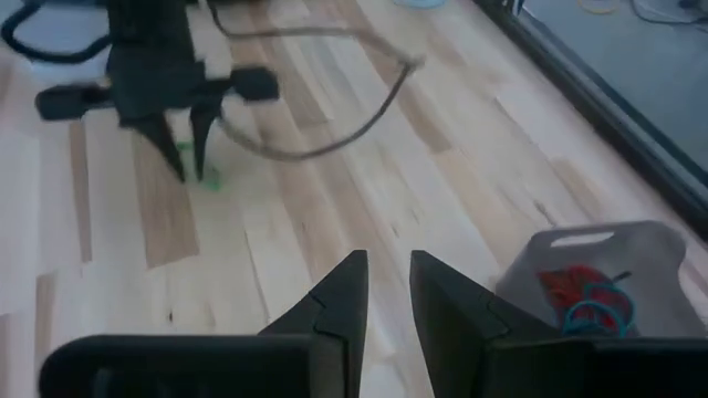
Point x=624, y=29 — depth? about 2211 millimeters
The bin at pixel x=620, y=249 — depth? about 312 millimeters
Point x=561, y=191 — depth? about 402 millimeters
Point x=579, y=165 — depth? about 424 millimeters
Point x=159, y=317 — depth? about 299 millimeters
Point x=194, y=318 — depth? about 302 millimeters
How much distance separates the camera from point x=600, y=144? about 445 millimeters
